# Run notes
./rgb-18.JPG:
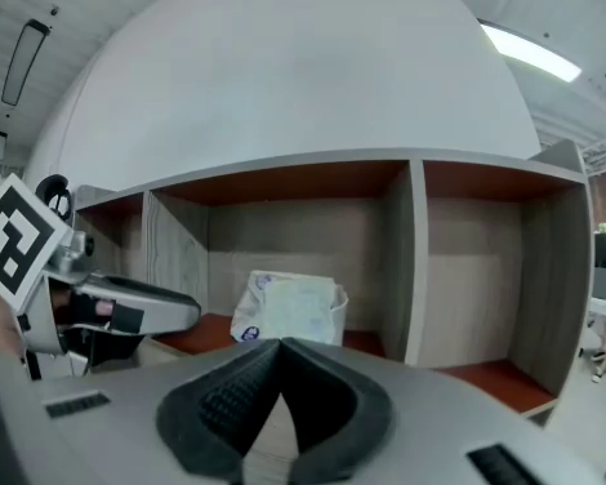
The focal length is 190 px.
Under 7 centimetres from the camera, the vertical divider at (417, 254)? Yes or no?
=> no
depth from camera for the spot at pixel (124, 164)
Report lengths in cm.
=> ~38.1 centimetres
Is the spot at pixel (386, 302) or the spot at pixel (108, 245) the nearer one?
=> the spot at pixel (386, 302)
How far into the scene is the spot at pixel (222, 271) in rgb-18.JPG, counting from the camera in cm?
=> ~32.4 centimetres
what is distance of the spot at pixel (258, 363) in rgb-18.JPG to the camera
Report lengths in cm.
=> ~7.9 centimetres
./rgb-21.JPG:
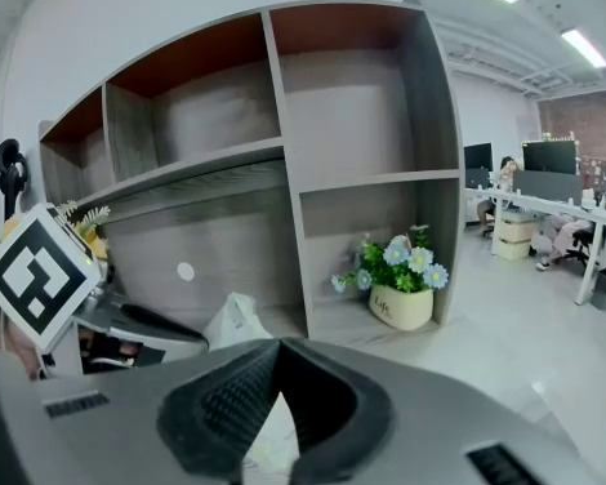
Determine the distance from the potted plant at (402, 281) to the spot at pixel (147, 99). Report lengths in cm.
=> ~63.8 centimetres
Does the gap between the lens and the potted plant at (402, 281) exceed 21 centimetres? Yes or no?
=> yes
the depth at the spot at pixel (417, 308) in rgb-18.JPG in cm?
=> ~14.5 centimetres
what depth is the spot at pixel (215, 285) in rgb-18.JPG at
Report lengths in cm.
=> ~32.7 centimetres
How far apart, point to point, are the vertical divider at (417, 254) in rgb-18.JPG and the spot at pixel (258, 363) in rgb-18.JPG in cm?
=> ~13.6 centimetres
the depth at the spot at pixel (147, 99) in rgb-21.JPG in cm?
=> ~29.5 centimetres
